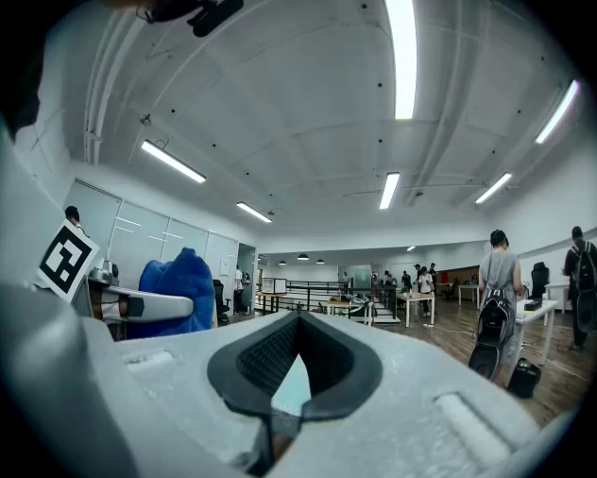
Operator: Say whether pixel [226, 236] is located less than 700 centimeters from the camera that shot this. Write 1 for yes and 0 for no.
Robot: 1
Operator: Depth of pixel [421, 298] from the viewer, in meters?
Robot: Approx. 2.772 meters
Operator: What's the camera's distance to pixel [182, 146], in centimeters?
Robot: Approx. 226.3 centimeters
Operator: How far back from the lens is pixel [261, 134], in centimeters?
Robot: Approx. 230.9 centimeters
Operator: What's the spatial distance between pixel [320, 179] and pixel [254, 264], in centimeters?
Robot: Approx. 366.7 centimeters
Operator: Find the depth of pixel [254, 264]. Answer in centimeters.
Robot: Approx. 511.8 centimeters
